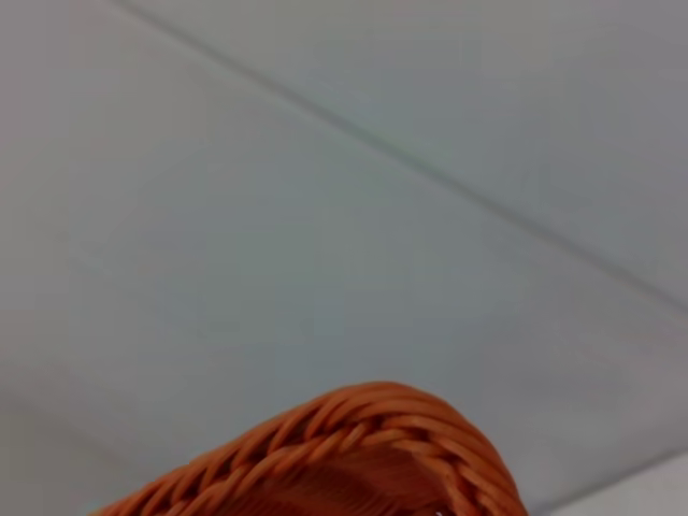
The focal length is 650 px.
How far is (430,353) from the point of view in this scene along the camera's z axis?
537 millimetres

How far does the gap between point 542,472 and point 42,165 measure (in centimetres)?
51.4

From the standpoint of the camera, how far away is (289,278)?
20.71 inches

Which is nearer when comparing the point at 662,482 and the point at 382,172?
the point at 382,172

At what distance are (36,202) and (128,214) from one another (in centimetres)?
9.0

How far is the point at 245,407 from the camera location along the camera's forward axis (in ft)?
2.200

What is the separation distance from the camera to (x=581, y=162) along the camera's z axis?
0.384 m

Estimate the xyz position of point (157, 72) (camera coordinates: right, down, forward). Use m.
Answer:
(-0.132, -0.127, 0.446)

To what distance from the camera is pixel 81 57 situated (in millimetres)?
457

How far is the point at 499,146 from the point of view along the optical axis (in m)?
0.395

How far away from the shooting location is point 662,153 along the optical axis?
363 millimetres

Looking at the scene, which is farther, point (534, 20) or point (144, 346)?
point (144, 346)

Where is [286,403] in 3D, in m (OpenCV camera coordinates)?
(-0.065, 0.144, 0.650)

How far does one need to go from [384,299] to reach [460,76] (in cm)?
19.5

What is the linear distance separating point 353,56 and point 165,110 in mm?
151

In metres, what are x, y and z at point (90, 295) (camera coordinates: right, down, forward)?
(-0.245, 0.033, 0.618)

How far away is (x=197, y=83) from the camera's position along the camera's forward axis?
1.445ft

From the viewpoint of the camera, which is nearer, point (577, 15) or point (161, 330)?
point (577, 15)

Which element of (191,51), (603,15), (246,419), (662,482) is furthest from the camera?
(246,419)

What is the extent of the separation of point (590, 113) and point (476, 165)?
7.3cm

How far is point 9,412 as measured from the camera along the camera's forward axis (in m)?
0.784

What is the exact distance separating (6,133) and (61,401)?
0.358 meters

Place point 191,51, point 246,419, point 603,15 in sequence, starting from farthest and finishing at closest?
point 246,419 > point 191,51 > point 603,15
